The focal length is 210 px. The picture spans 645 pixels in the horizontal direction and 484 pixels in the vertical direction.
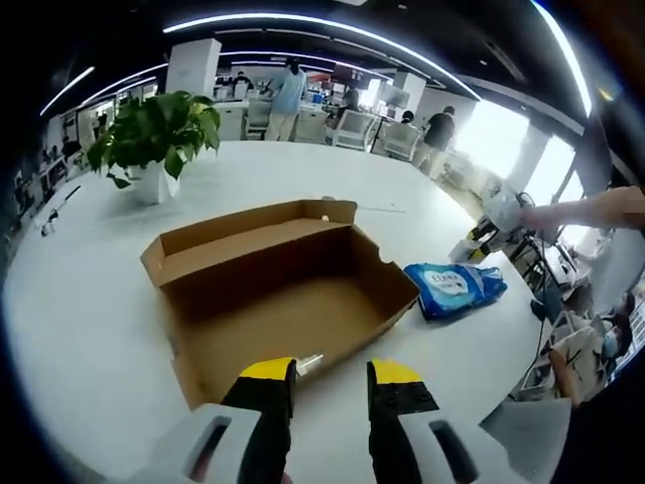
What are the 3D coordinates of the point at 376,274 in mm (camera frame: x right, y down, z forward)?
(67, 19, 317)

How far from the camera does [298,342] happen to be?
267 mm

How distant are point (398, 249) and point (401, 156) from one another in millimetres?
2832

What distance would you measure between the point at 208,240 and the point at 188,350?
0.661ft

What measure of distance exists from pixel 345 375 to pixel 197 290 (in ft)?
0.72

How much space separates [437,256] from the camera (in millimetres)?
492

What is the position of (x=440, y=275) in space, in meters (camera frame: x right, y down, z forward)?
(0.216, 0.027, 0.382)

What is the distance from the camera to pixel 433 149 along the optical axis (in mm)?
2638

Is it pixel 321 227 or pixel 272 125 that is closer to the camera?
pixel 321 227

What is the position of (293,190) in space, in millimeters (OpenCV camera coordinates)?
(-106, -200, 557)

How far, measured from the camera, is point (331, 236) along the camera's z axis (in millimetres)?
326

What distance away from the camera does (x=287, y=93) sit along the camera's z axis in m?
1.84

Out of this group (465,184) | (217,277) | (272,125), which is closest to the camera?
(217,277)

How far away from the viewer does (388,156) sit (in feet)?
9.01

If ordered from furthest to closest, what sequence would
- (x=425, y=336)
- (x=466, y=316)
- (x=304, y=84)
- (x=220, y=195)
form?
1. (x=304, y=84)
2. (x=220, y=195)
3. (x=466, y=316)
4. (x=425, y=336)

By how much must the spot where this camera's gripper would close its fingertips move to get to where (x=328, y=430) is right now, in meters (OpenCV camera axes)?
(-0.002, 0.149, 0.071)

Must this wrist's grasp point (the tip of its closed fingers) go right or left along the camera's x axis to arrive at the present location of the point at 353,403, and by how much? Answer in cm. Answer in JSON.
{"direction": "right", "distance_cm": 2.9}

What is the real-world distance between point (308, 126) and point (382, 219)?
2550 mm

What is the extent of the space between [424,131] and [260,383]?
3.43 m

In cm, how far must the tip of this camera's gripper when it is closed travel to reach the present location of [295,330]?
16.7

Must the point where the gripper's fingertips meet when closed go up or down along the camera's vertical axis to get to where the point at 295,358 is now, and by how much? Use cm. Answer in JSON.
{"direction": "down", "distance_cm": 6.4}

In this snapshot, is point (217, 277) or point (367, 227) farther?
point (367, 227)

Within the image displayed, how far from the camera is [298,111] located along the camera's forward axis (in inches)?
84.29

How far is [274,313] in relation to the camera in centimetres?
29.0

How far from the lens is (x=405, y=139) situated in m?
2.51

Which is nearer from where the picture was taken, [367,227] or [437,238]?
[367,227]

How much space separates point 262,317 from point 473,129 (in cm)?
528.6
